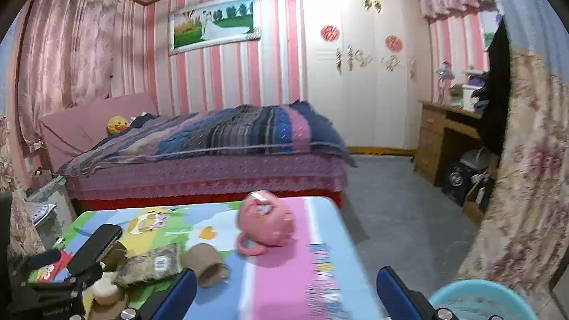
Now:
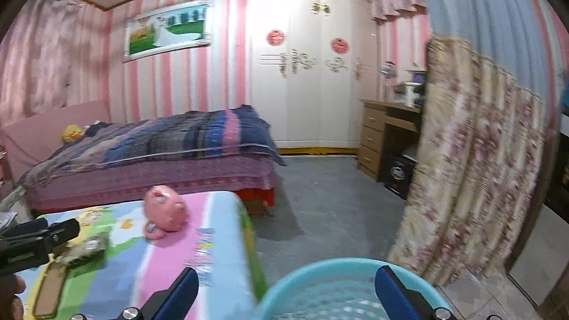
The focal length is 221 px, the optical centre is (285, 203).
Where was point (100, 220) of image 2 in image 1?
[169, 225]
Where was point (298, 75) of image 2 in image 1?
[354, 72]
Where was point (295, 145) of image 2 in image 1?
[352, 144]
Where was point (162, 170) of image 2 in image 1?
[223, 165]
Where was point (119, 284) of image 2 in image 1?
[218, 318]
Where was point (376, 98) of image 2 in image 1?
[431, 98]
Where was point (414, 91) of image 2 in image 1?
[473, 95]
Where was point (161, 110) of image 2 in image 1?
[211, 103]
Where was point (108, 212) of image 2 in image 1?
[177, 216]
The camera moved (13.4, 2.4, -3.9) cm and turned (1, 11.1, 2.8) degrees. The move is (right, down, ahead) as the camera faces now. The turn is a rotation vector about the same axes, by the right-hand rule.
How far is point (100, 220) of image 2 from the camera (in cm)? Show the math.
Match in image 1: (169, 225)
Lens distortion: too large to triangulate
Estimated depth ≈ 38.4 cm
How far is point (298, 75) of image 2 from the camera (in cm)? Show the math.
Match in image 1: (354, 72)
Lens distortion: too large to triangulate
Estimated depth ≈ 216.4 cm
